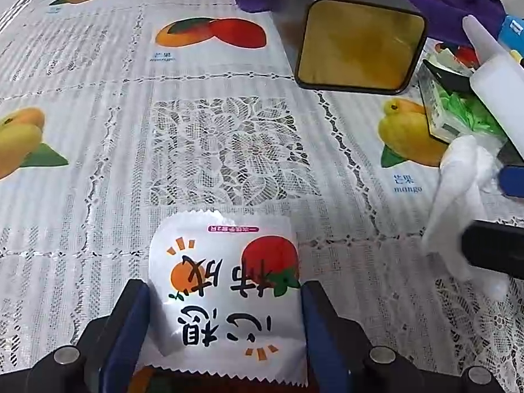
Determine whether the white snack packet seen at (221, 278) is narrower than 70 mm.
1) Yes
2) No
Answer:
1
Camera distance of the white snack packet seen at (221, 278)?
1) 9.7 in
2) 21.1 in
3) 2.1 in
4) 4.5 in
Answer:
4
